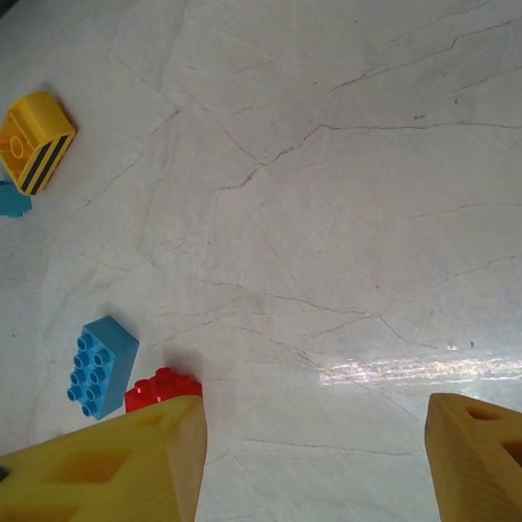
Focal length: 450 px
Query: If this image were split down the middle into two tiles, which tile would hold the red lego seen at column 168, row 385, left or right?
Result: Left.
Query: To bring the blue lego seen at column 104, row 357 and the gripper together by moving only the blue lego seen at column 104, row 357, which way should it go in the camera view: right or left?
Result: Right.
